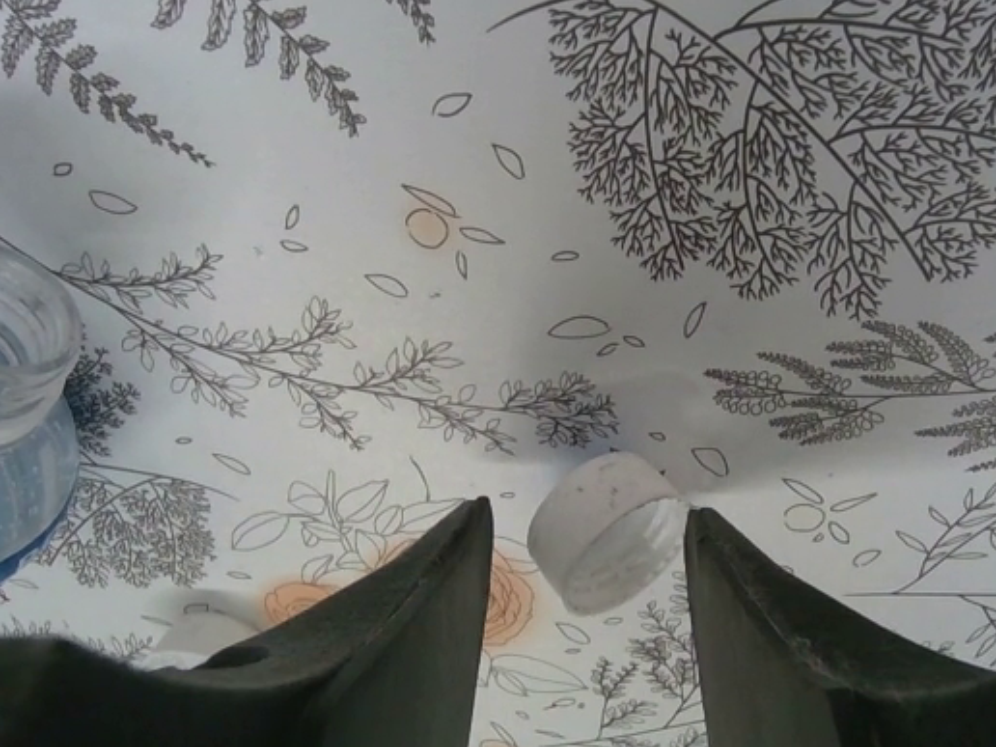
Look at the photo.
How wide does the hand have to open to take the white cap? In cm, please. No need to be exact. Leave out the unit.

3

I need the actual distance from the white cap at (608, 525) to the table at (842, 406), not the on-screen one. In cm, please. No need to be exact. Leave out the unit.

5

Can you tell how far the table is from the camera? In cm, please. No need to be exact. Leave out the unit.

14

